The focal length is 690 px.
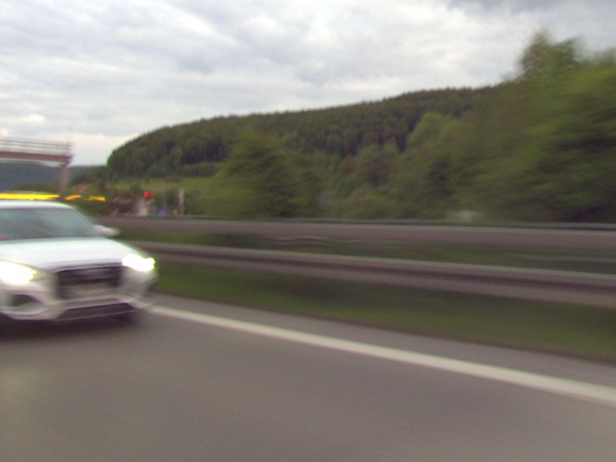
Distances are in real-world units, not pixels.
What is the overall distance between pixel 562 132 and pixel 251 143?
3322cm

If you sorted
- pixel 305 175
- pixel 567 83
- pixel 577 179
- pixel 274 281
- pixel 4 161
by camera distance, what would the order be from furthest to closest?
pixel 305 175 → pixel 4 161 → pixel 567 83 → pixel 577 179 → pixel 274 281

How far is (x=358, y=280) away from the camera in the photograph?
10.3 m

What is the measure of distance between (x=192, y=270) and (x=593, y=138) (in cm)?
3095

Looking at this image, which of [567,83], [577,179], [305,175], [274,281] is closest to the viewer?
[274,281]

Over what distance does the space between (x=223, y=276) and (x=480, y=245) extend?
15.4 ft

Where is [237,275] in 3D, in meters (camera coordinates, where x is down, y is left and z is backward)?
(0.72, 1.15, -12.19)

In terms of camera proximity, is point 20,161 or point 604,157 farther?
point 20,161

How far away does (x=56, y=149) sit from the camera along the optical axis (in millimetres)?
65653

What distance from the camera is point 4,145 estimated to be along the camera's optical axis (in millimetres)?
63474

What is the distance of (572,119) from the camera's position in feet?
128

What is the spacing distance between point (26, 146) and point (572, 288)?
6348 cm

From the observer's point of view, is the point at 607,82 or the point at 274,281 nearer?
the point at 274,281

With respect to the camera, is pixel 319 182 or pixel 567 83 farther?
pixel 319 182

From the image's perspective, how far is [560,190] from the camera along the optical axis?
37093 mm

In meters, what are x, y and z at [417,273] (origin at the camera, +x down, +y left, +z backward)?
(0.49, -1.31, -8.13)

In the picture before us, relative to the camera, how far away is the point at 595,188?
36090 millimetres

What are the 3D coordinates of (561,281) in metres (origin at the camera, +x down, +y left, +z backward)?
(0.50, -2.57, -6.76)

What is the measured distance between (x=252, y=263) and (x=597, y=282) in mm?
5536

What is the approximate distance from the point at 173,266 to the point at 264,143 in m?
53.4

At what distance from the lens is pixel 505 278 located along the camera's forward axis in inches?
288

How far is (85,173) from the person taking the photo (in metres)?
63.1

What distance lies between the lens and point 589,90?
38.0 m
